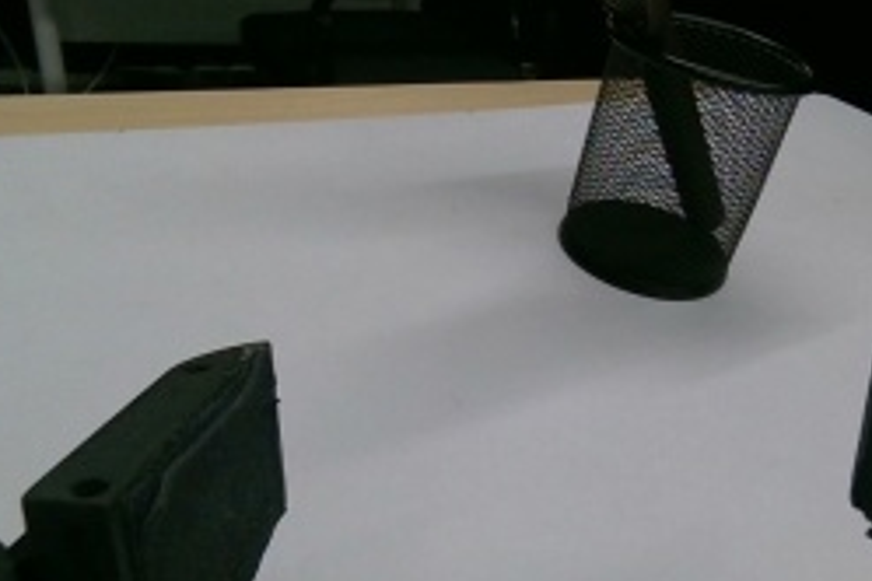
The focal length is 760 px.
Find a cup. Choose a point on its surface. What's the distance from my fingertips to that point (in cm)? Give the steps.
Where the fingertips would meet: at (589, 398), depth ≈ 11.2 cm
Cup: at (681, 159), depth ≈ 30.1 cm
Forward = object depth − fingertip depth = 30.1 − 11.2 = 18.9 cm
Right of the fingertips ≈ 5.3 cm
Down from the fingertips ≈ -9.2 cm
Straight-line distance = √(forward² + right² + down²) = √(18.9² + 5.3² + (-9.2)²) = 21.7 cm
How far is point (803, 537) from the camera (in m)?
0.242
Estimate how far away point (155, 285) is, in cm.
27.3
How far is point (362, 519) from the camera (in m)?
0.212
